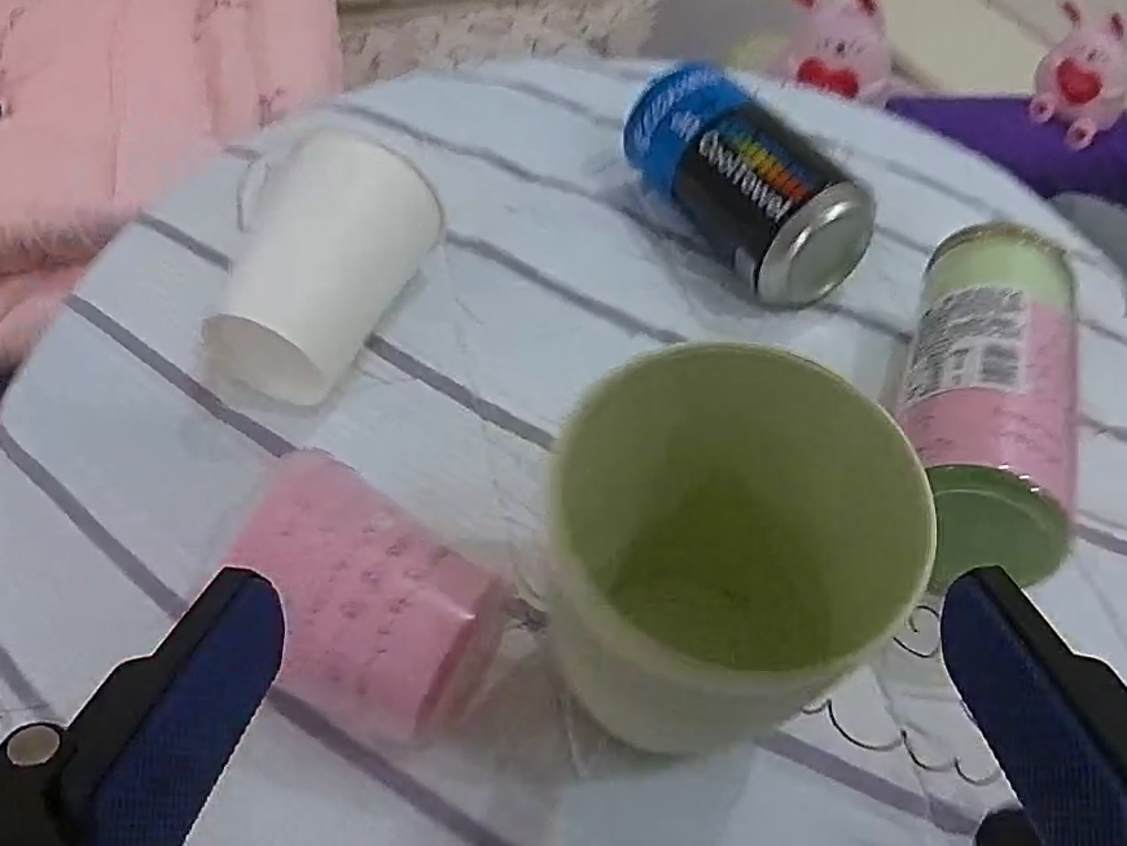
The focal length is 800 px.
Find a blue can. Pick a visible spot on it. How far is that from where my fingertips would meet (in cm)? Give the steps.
Where the fingertips would meet: at (604, 552), depth ~ 13.1 cm
Blue can: at (757, 191), depth ~ 31.0 cm
Ahead = object depth - fingertip depth = 31.0 - 13.1 = 17.9 cm
Right of the fingertips ~ 6.0 cm
Down from the fingertips ~ -9.5 cm
Distance = sqrt(ahead**2 + right**2 + down**2) = sqrt(17.9**2 + 6.0**2 + (-9.5)**2) = 21.1 cm
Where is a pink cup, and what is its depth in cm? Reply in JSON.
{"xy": [390, 617], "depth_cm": 17.6}
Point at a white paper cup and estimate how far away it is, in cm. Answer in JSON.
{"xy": [347, 219], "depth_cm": 27.2}
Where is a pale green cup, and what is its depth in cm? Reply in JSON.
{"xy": [736, 512], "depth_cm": 20.9}
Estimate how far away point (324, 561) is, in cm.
18.1
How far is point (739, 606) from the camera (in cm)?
23.3
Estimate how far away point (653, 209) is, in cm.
37.8
